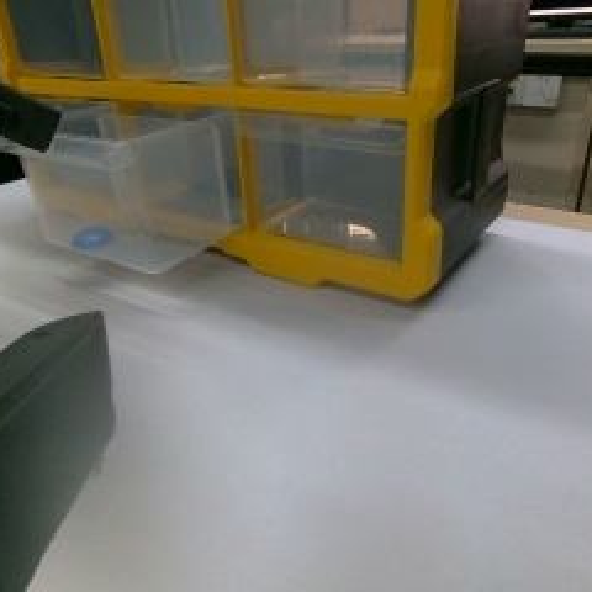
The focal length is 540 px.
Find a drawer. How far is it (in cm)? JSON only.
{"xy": [127, 186], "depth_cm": 29.4}
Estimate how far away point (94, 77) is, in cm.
40.3
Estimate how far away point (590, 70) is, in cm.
130.9
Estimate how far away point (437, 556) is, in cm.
17.7
